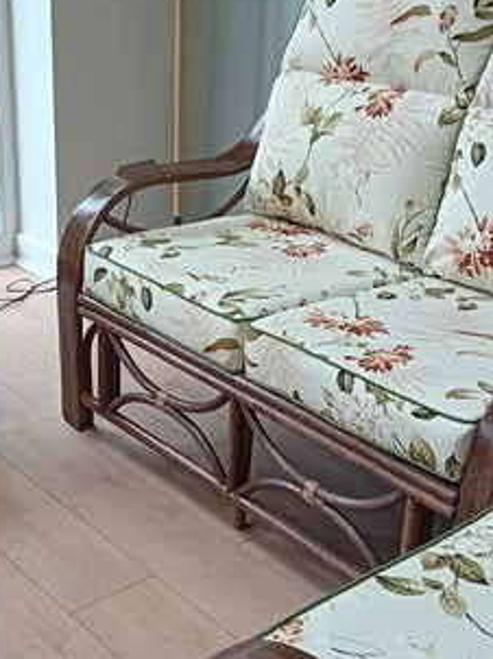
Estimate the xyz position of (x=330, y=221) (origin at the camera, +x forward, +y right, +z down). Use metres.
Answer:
(2.71, 0.18, -0.24)

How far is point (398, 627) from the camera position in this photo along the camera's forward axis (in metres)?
1.46

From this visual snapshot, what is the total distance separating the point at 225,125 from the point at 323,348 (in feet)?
5.42

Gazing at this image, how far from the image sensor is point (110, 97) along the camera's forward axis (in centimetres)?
364

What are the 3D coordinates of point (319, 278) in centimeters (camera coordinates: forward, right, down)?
(250, 15, -10)

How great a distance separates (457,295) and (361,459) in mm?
479

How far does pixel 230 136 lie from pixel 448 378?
1.78m

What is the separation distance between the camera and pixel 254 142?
2.92 meters

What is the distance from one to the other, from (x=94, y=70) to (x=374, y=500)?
1.92 m

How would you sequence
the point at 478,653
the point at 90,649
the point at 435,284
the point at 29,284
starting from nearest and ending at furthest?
1. the point at 478,653
2. the point at 90,649
3. the point at 435,284
4. the point at 29,284

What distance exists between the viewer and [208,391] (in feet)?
9.73

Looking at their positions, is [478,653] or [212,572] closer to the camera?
[478,653]

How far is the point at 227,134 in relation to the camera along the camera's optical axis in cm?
367

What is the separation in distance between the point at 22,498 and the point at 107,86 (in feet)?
4.98

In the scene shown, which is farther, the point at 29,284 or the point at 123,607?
the point at 29,284

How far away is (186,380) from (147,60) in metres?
1.15

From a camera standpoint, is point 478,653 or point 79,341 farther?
point 79,341

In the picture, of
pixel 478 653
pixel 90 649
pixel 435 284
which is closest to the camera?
pixel 478 653

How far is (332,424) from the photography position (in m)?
2.14

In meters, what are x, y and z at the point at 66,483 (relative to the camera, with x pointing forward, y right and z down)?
(2.63, -0.39, 0.33)

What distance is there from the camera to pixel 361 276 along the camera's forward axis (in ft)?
8.29

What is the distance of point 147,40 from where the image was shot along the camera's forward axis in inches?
144

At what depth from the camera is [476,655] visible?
1417 mm
